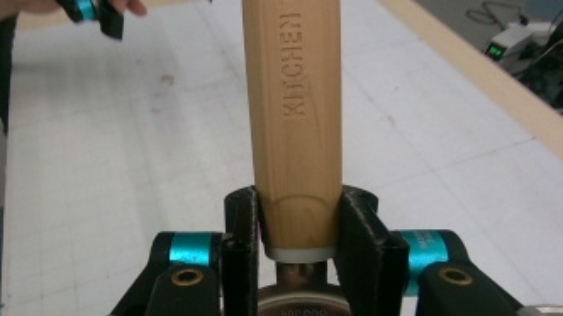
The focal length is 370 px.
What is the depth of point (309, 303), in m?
0.093
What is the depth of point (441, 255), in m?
0.072
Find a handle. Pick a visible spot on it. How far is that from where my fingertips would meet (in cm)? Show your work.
Where the fingertips would meet: at (288, 225), depth ≈ 11.2 cm
Handle: at (292, 50), depth ≈ 8.4 cm
Ahead = object depth − fingertip depth = 8.4 − 11.2 = -2.8 cm
Right of the fingertips ≈ -0.1 cm
Down from the fingertips ≈ -4.1 cm
Total distance = √(ahead² + right² + down²) = √((-2.8)² + (-0.1)² + (-4.1)²) = 5.0 cm
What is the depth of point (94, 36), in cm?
47.7
